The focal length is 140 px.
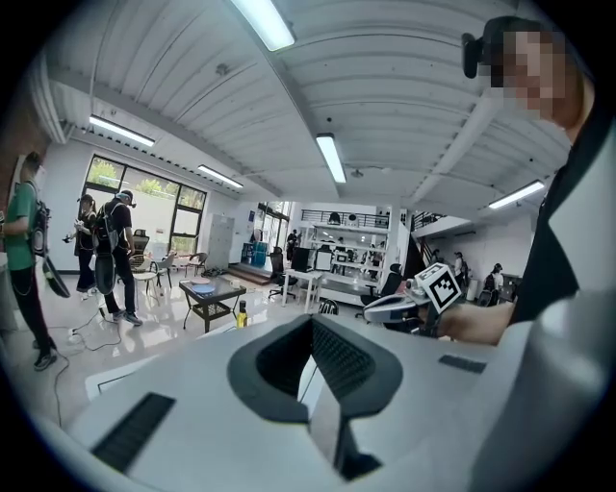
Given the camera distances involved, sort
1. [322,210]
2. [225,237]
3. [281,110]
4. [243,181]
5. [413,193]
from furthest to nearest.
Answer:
[322,210]
[225,237]
[243,181]
[413,193]
[281,110]

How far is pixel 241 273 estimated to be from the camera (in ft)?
13.71

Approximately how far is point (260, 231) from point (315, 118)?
4.21 meters

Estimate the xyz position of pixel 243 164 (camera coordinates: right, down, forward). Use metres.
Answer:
(-1.457, -1.802, 2.886)

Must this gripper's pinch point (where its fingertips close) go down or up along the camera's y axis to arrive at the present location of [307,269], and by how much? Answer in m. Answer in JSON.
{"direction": "down", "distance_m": 0.479}

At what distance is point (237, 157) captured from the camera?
8.391ft

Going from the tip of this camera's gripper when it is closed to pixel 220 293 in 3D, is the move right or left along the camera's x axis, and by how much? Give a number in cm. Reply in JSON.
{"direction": "left", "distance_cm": 95.8}

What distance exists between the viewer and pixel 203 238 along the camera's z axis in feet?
12.77

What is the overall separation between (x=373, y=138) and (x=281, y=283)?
10.260 ft

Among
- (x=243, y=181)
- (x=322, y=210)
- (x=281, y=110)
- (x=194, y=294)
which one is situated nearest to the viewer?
(x=194, y=294)

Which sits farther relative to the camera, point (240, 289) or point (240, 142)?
point (240, 142)

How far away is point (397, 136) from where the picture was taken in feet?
4.87

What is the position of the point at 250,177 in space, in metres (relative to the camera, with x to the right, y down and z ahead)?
(-1.413, -1.644, 3.232)

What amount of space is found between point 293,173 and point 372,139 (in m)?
1.93

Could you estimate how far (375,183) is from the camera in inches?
115.68

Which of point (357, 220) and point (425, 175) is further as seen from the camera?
point (357, 220)

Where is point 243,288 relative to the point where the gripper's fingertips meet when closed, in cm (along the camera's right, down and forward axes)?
(-82.4, 50.2, 156.9)

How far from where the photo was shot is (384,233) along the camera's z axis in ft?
10.79

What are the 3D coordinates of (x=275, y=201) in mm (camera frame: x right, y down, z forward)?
(-1054, -1386, 4498)

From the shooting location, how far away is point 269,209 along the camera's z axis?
5027 millimetres

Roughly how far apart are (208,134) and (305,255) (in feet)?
9.15

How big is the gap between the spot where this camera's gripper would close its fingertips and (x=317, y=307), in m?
3.14

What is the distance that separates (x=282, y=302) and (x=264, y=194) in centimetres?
349.1

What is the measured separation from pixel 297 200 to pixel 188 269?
377.8cm

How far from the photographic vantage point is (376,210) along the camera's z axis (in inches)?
231.19

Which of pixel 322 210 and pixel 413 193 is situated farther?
pixel 322 210

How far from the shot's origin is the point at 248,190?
15.111 ft
